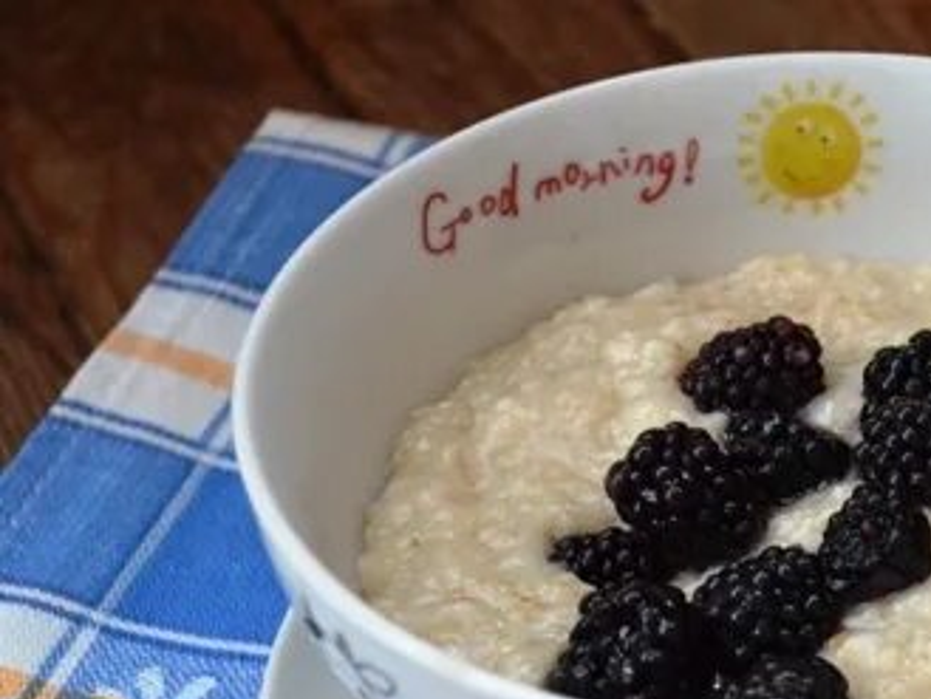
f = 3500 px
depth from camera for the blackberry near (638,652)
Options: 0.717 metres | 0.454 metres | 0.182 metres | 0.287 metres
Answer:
0.454 metres
